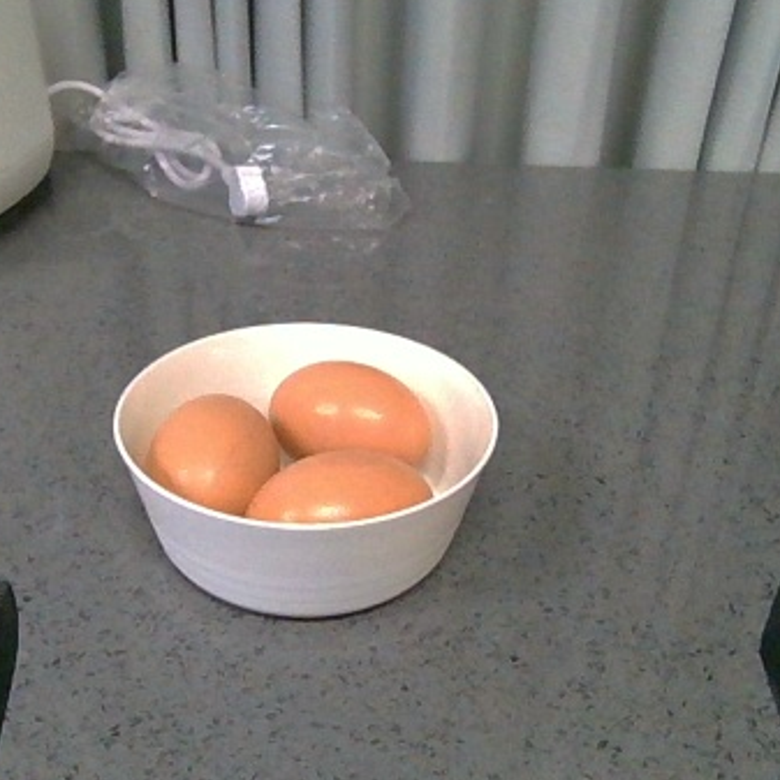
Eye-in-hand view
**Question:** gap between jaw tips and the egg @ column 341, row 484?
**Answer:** Something like 15.6 centimeters.

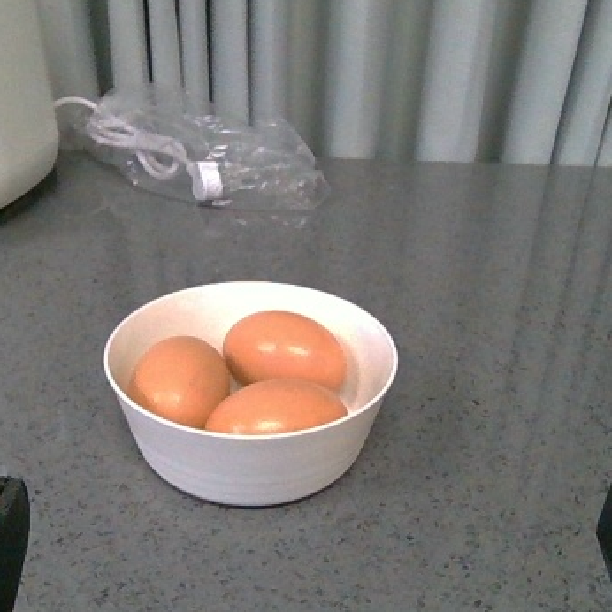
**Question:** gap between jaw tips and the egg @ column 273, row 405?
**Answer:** Something like 15.5 centimeters.

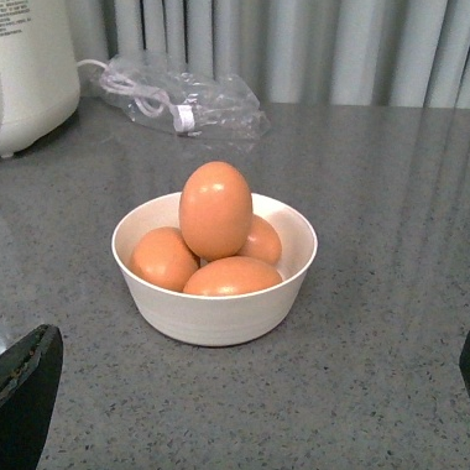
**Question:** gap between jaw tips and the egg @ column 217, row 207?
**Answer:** Something like 16.7 centimeters.

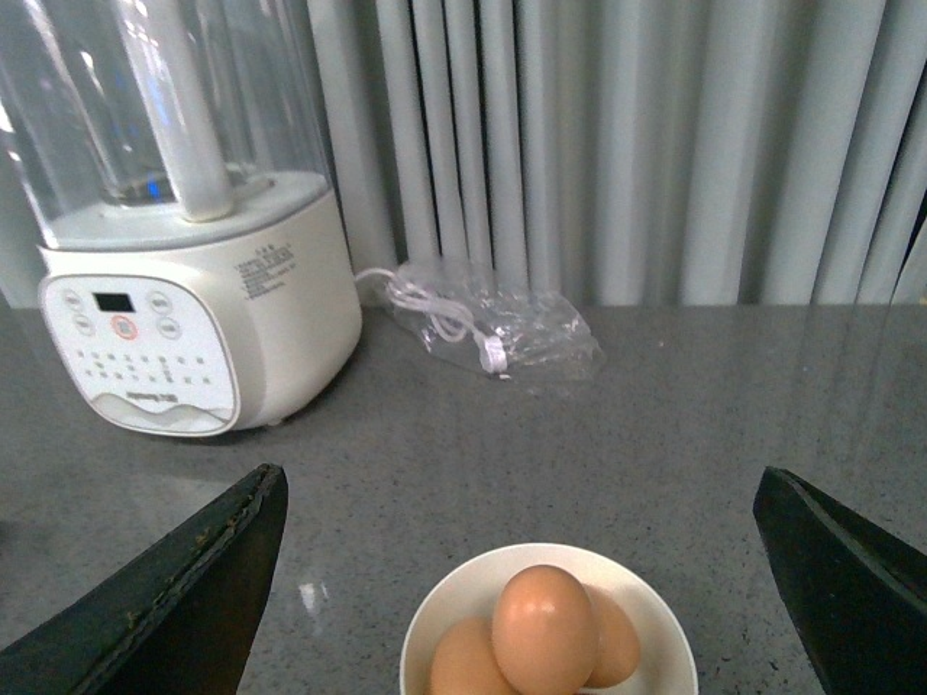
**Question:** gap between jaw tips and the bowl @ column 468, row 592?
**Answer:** Something like 19.2 centimeters.

